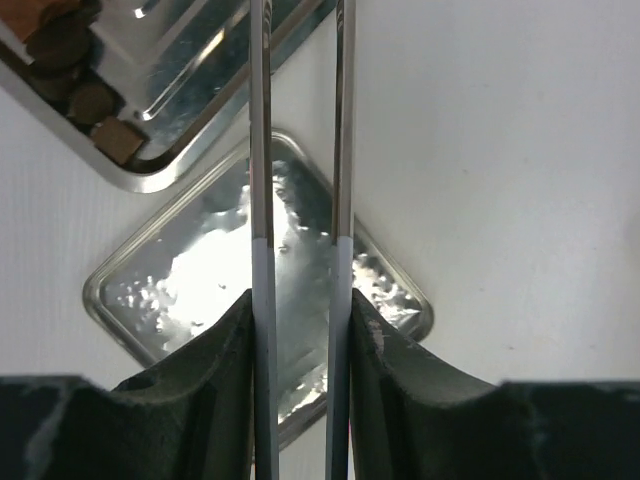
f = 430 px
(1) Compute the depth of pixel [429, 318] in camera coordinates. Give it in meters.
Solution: 0.316 m
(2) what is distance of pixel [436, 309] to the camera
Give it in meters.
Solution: 0.318 m
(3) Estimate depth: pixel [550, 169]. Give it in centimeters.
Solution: 30.5 cm
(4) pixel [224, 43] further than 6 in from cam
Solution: yes
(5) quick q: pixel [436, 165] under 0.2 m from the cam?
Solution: no
